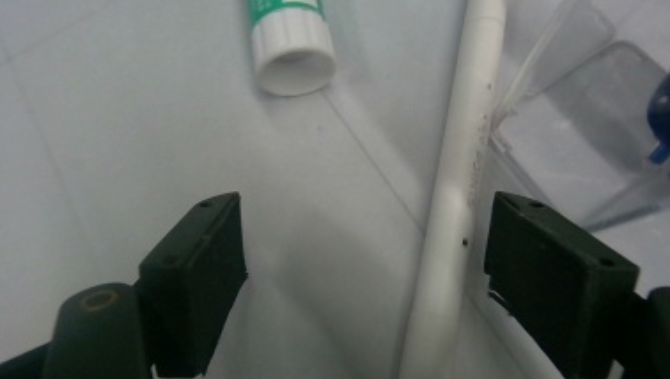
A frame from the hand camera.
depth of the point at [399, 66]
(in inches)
Roughly 5.2 in from the viewpoint.
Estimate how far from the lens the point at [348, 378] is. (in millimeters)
The depth is 106 mm.
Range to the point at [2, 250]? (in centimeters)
12.6 cm or so.
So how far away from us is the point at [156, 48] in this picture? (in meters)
Around 0.142 m.
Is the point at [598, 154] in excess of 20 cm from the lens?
no
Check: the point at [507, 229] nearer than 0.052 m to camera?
no
